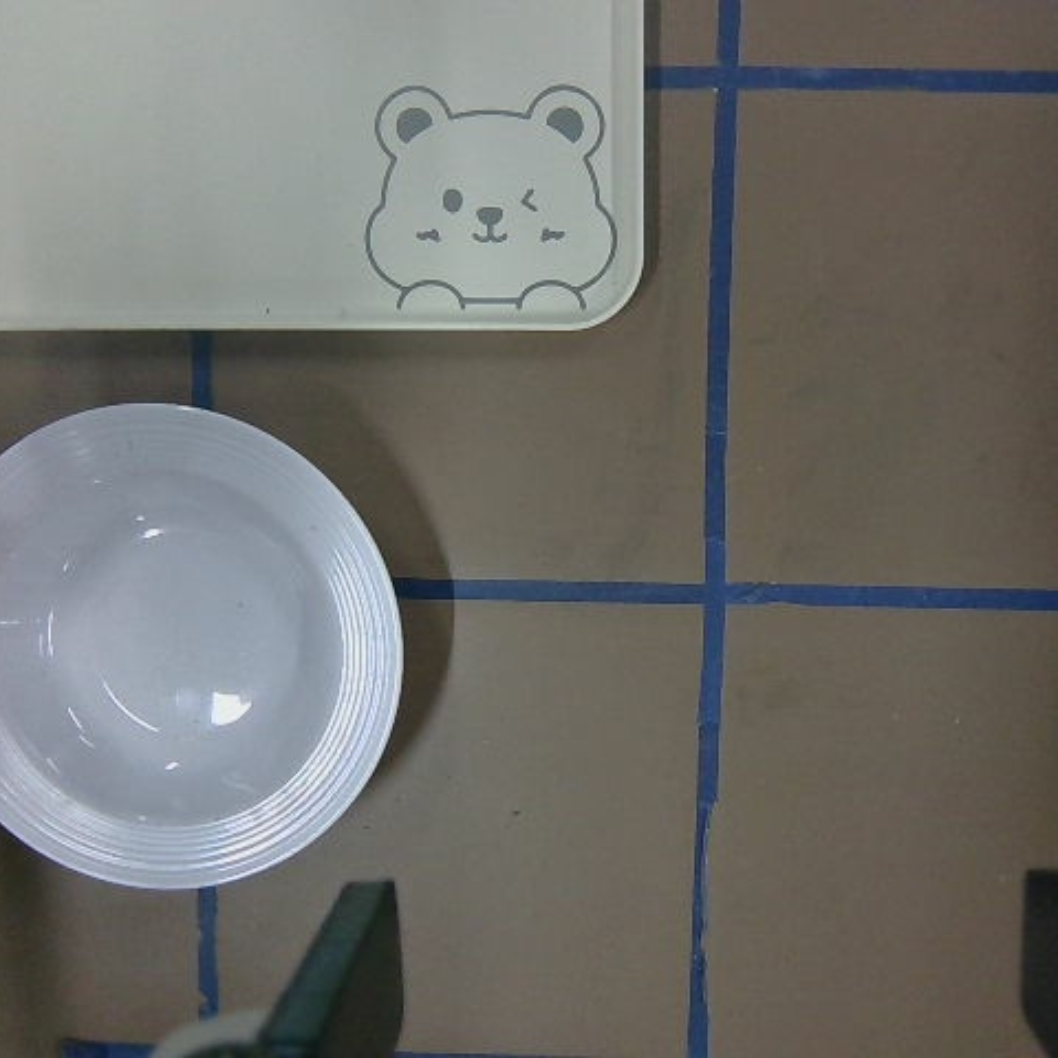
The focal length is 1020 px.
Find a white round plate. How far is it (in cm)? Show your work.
Pixel: (166, 695)
Edge pixels: (162, 406), (162, 887)
Apparent size = 887 − 406 = 481 px
True size ≈ 22.3 cm
Depth = focal length × true size ÷ apparent size = 1020 × 22.3 ÷ 481 = 47.3 cm
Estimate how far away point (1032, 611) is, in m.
0.491
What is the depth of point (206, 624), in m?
0.490
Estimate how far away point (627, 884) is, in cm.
50.6
